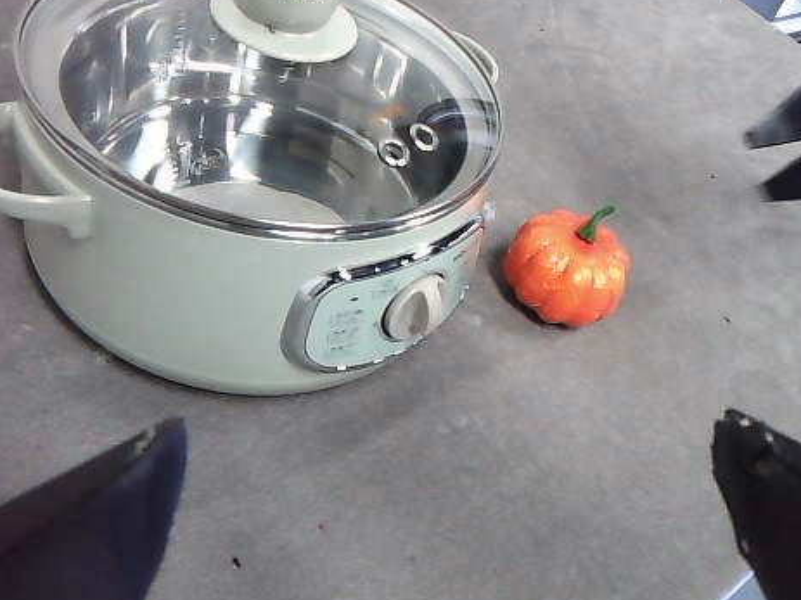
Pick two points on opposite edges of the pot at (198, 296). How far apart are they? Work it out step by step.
Actual size ≈ 25.2 cm
Edges: (14, 37), (464, 296)
Size in pixels = √((464 - 14)² + (296 - 37)²) = 519 px
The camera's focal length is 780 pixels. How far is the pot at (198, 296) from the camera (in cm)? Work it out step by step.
Depth = focal length × actual size / size in pixels = 780 × 25.2 / 519 = 37.9 cm
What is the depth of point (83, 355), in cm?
42.8
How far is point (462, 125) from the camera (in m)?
0.451
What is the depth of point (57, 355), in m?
0.423
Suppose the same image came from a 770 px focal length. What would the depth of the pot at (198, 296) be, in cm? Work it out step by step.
Depth = focal length × actual size / size in pixels = 770 × 25.2 / 519 = 37.4 cm
